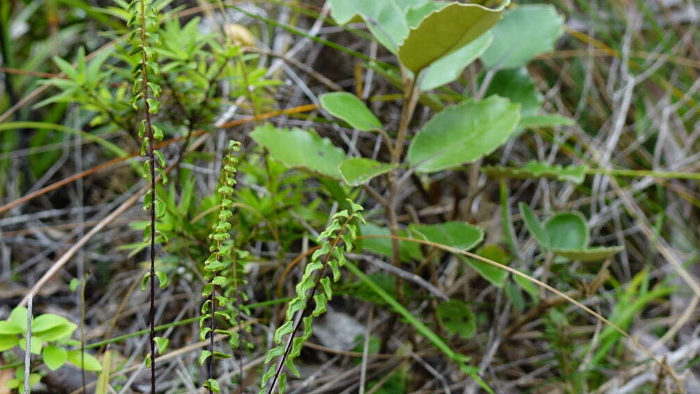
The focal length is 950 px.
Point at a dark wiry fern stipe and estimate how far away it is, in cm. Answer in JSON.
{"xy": [151, 170], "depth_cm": 32.4}
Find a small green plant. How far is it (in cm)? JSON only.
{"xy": [296, 329], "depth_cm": 33.6}
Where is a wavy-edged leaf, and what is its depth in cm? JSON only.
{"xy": [464, 133], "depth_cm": 43.4}
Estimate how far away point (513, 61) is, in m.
0.497
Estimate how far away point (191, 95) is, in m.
0.487
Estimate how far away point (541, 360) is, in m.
0.527
